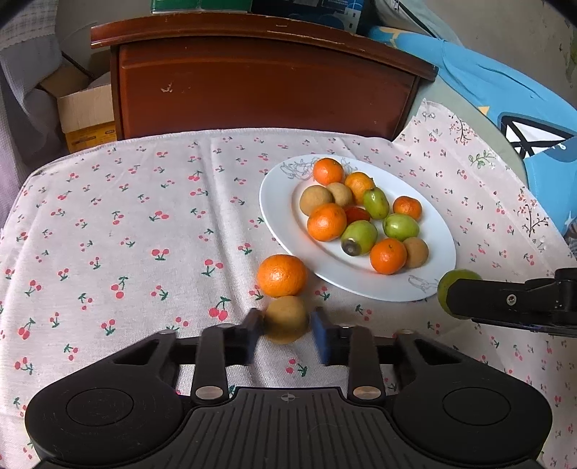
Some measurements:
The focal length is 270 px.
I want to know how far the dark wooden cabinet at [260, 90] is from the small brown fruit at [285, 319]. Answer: Around 292 mm
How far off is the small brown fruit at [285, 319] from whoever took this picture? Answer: Around 145 mm
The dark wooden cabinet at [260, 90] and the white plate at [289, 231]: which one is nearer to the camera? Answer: The white plate
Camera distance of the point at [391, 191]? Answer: Around 299 mm
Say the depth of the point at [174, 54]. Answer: Around 227 mm
